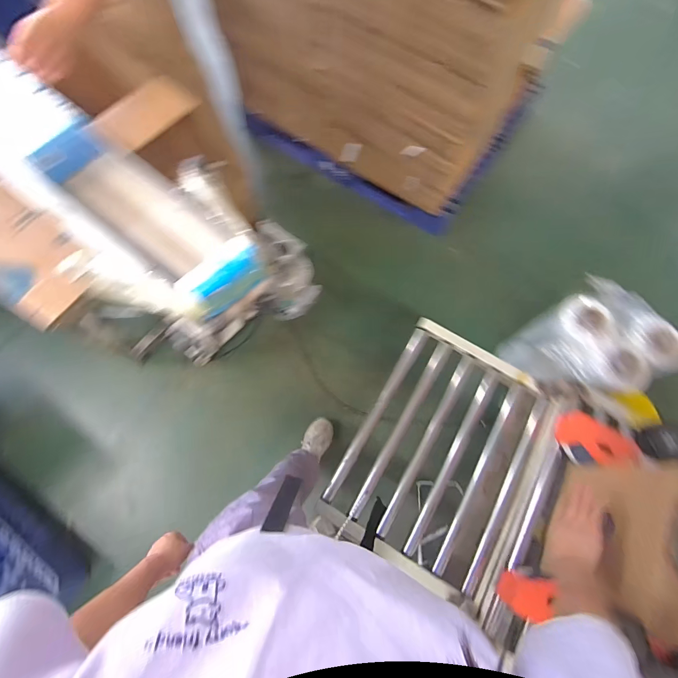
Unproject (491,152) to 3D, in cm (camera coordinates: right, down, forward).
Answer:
(73.6, -89.5, 164.1)

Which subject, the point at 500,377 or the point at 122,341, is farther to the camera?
the point at 122,341

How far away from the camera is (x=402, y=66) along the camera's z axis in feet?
3.81

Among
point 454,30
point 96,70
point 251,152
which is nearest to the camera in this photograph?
point 96,70

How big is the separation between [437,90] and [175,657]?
1.47 metres

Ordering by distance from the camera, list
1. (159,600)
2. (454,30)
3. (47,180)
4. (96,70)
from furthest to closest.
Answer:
(454,30), (96,70), (47,180), (159,600)

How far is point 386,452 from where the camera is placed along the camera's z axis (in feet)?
2.80

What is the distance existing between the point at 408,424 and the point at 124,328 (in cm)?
111.1

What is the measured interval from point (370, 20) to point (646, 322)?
1.24 meters

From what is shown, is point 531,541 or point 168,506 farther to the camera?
point 168,506

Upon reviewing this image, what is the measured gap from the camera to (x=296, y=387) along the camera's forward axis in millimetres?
1436

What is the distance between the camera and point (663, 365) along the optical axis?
95.1cm

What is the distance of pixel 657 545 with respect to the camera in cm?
53.3

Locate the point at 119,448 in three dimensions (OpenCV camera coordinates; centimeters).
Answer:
(-85.3, 42.6, 132.5)

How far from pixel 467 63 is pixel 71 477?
1.93 m

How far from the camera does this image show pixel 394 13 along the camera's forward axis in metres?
1.03

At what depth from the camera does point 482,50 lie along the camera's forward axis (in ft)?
3.25

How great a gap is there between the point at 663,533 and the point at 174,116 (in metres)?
1.35

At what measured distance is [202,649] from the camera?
0.20 m

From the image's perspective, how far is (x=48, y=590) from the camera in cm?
99.9

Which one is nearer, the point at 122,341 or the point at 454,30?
the point at 454,30

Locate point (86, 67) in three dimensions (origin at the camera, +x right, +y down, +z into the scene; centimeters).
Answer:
(-64.2, -68.9, 86.6)

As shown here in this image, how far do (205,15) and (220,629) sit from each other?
1.67 m
